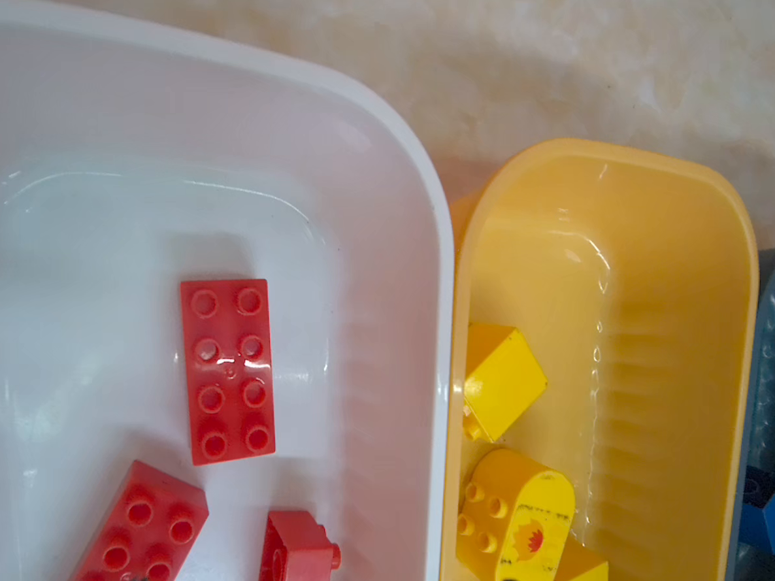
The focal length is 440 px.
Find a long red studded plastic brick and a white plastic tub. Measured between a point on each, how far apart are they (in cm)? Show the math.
Long red studded plastic brick: pixel (221, 305), depth ≈ 16.1 cm
White plastic tub: pixel (16, 161), depth ≈ 14.6 cm
Difference across the image ≈ 7.8 cm
Depth difference = 16.1 − 14.6 = 1.5 cm
Total distance = √(difference across the image² + depth difference²) = √(7.8² + 1.5²) = 7.9 cm
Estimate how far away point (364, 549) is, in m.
0.187
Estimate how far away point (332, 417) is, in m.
0.199
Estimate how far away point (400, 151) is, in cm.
13.3
